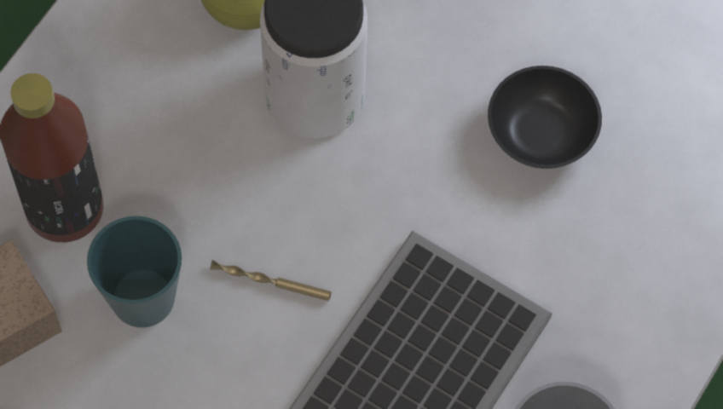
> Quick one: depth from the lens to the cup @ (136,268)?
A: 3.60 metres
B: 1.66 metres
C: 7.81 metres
B: 1.66 metres
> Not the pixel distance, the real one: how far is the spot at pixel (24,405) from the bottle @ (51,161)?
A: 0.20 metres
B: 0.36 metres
A: 0.20 metres
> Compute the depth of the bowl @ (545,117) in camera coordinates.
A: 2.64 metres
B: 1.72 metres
B: 1.72 metres
